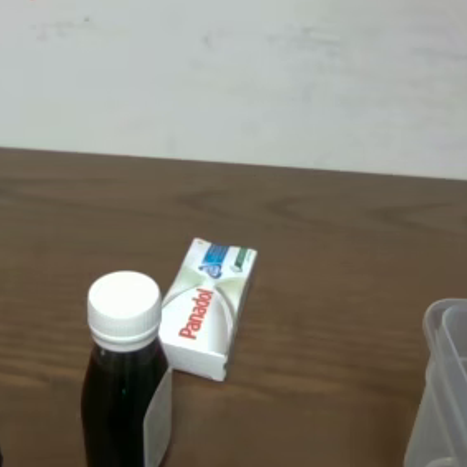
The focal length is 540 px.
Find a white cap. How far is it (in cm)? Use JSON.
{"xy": [122, 294], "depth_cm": 21.9}
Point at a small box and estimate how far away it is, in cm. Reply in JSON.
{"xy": [210, 286], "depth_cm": 36.7}
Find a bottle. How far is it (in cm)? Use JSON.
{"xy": [126, 395], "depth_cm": 22.4}
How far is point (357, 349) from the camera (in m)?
0.37
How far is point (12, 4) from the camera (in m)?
0.53
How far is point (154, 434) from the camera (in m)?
0.25
